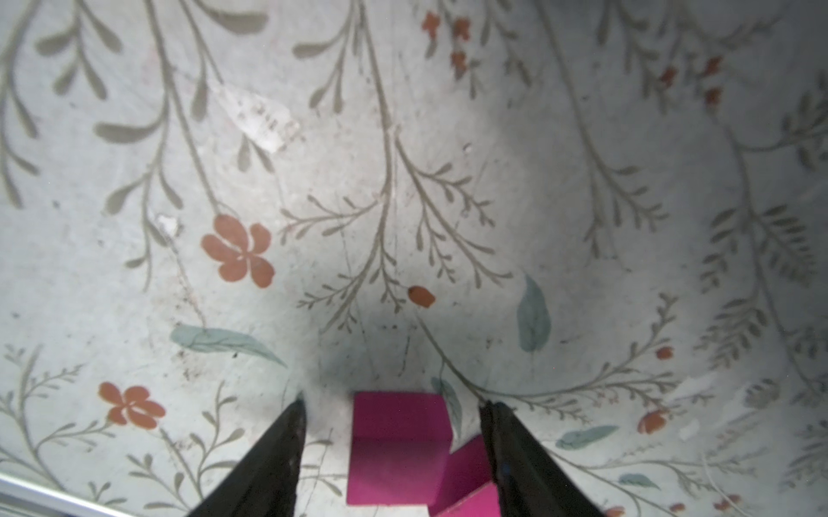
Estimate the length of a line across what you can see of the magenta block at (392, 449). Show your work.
True size ≈ 2.9 cm
Endpoints: (351, 446), (448, 454)
Apparent size = sqrt((448 - 351)^2 + (454 - 446)^2) = 97 px
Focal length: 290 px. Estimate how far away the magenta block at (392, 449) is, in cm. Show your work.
Distance = focal length * true size / apparent size = 290 * 2.9 / 97 = 8.7 cm
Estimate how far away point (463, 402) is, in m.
0.10
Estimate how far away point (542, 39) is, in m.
0.06
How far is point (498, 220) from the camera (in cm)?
7.5
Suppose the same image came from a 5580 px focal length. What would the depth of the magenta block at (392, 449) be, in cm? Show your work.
Distance = focal length * true size / apparent size = 5580 * 2.9 / 97 = 166.8 cm
